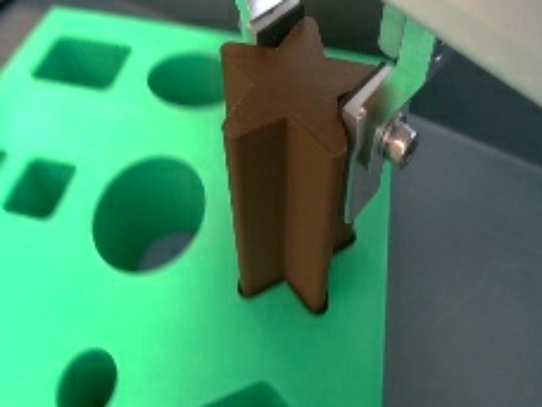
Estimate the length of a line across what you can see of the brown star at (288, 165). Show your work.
Actual span ≈ 3.7 cm
Opposite edges: (230, 167), (346, 164)
Span in pixels = √((346 − 230)² + (167 − 164)²) = 116 px
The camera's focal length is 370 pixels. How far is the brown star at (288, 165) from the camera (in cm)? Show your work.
Depth = focal length × actual span / span in pixels = 370 × 3.7 / 116 = 11.8 cm
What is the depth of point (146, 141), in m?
0.193
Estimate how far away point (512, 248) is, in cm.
22.7
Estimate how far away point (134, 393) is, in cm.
13.7
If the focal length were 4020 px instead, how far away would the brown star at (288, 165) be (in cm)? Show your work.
Depth = focal length × actual span / span in pixels = 4020 × 3.7 / 116 = 128.2 cm
